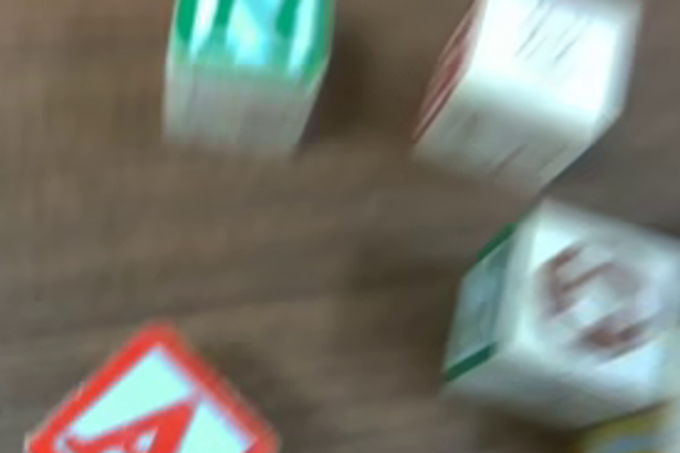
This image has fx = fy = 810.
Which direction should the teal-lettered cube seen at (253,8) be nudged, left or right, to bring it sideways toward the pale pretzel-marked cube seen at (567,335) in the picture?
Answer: right
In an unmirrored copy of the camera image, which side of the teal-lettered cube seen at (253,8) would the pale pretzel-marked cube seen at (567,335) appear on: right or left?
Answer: right
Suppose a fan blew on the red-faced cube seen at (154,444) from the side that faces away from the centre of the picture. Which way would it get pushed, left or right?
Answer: right
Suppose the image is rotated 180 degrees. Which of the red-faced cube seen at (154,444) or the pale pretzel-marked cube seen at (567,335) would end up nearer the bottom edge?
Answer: the pale pretzel-marked cube
